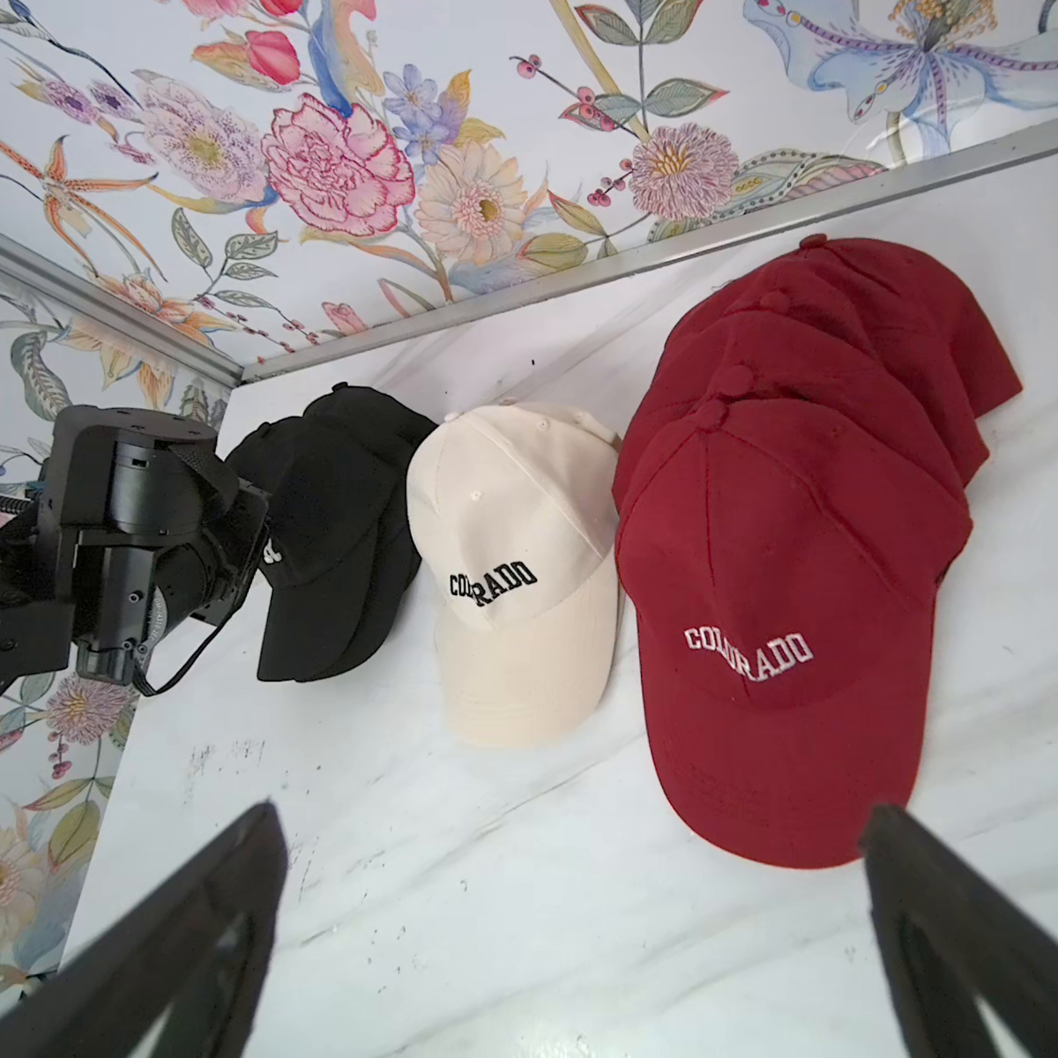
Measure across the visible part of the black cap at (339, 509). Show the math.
Physical span ≈ 24.3 cm
Edges: (323, 396), (361, 661)
Apparent span = √((361 − 323)² + (661 − 396)²) = 268 px
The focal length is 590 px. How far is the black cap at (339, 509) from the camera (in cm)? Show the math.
Depth = focal length × physical span ÷ apparent span = 590 × 24.3 ÷ 268 = 53.5 cm
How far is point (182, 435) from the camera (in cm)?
31.8
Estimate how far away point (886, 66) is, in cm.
39.8
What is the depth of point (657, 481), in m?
0.301
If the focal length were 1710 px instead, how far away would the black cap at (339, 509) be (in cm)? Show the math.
Depth = focal length × physical span ÷ apparent span = 1710 × 24.3 ÷ 268 = 155.0 cm
